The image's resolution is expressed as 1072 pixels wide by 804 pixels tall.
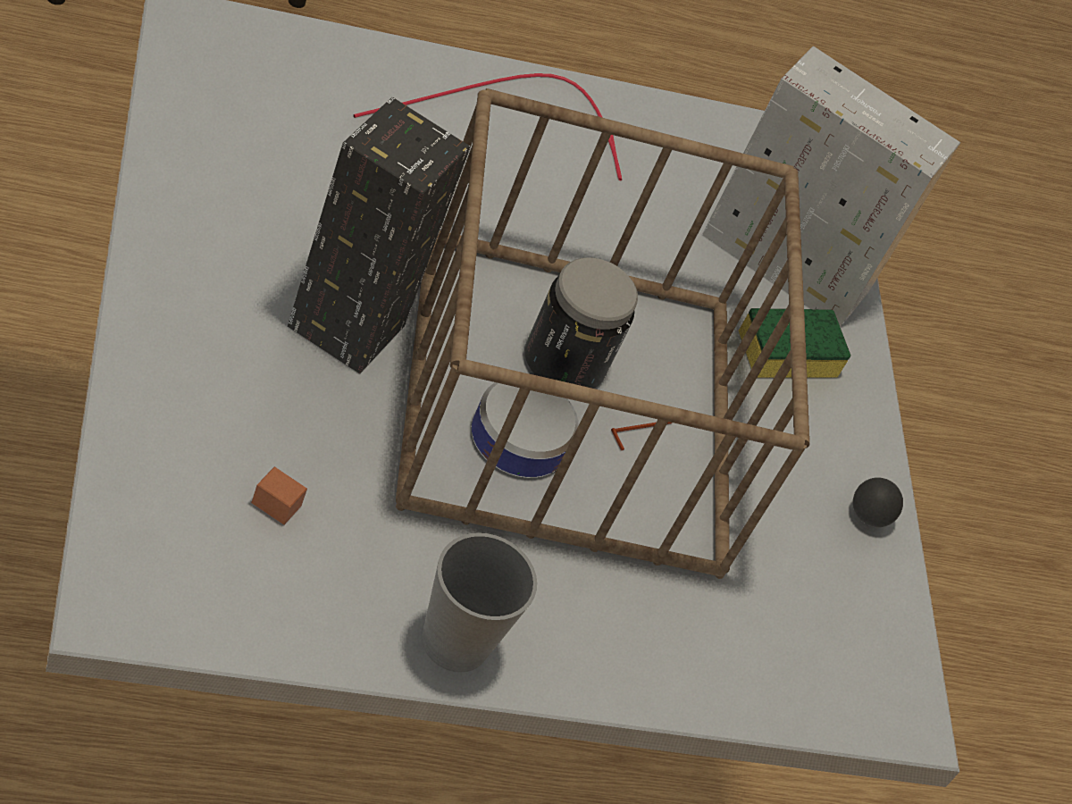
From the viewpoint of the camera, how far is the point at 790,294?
167.4cm

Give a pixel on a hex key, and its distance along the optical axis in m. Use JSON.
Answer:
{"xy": [629, 429], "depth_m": 1.780}

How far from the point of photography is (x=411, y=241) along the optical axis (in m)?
1.626

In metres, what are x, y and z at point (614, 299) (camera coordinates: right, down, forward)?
(0.065, -0.085, 1.730)

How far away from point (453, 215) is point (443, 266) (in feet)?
0.166

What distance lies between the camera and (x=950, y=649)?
9.438 ft

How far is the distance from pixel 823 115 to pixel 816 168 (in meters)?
0.055

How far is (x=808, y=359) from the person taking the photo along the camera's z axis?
185.7cm

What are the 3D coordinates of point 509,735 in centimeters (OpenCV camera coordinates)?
(-3.3, 41.5, 259.0)

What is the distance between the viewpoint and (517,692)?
5.207 feet

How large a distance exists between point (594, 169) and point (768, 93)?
180.1 centimetres

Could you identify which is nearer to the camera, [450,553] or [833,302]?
[450,553]

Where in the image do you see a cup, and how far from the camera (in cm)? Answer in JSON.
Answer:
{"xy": [481, 590], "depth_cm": 159.0}

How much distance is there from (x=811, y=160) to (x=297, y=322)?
477 millimetres

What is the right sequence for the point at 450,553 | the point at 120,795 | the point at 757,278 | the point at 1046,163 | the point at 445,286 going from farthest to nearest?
1. the point at 1046,163
2. the point at 120,795
3. the point at 757,278
4. the point at 445,286
5. the point at 450,553

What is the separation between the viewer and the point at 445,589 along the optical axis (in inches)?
59.51

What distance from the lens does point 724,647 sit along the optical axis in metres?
1.669

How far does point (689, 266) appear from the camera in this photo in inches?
75.89

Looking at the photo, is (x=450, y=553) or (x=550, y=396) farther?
(x=550, y=396)
